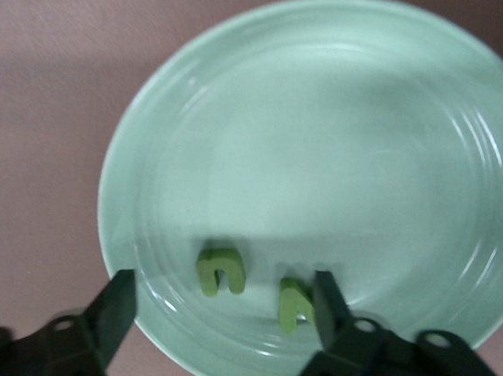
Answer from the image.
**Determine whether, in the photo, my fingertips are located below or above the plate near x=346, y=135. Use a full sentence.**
The fingertips appear below the plate near x=346, y=135 in the photo.

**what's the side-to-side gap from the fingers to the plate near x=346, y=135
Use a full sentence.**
To line the gripper up with the plate near x=346, y=135, it needs to move 5.7 cm right.

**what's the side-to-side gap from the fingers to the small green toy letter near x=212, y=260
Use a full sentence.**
To line the gripper up with the small green toy letter near x=212, y=260, it needs to move 0.7 cm left.

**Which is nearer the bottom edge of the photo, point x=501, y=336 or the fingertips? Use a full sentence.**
Point x=501, y=336 is closer to the bottom edge than the fingertips.

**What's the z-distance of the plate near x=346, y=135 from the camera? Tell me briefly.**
The plate near x=346, y=135 sits 16.5 cm from the camera.

